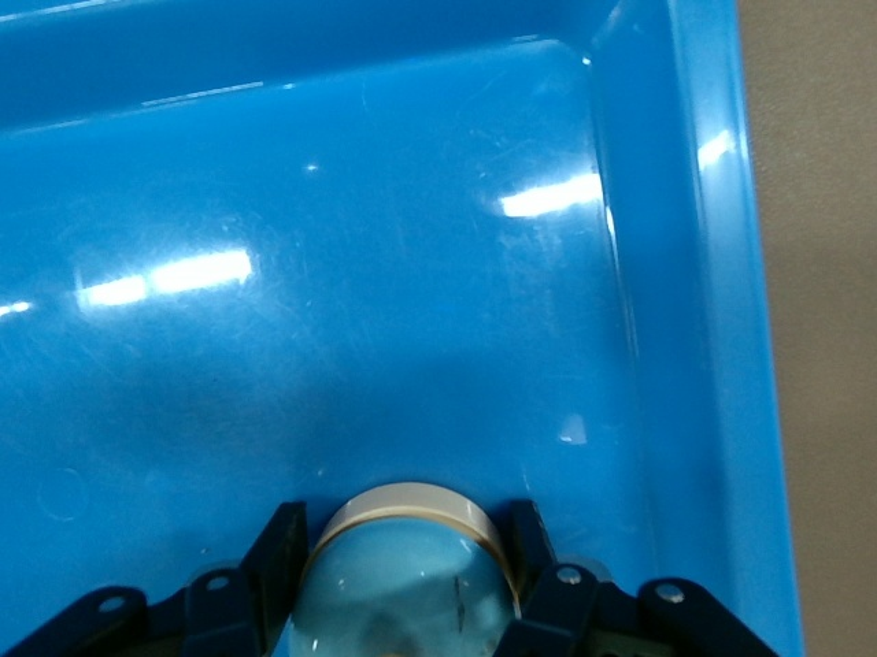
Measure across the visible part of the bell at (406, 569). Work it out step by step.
Physical size ≈ 5.2 cm
Edge pixels: (304, 569), (510, 569)
Size in the image = 510 - 304 = 206 px
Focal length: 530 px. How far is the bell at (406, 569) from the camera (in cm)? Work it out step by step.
Depth = focal length * physical size / size in the image = 530 * 5.2 / 206 = 13.4 cm
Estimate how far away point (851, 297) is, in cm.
14.5
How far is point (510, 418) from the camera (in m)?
0.148
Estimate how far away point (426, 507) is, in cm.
13.8
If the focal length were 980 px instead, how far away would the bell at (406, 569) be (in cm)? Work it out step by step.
Depth = focal length * physical size / size in the image = 980 * 5.2 / 206 = 24.7 cm
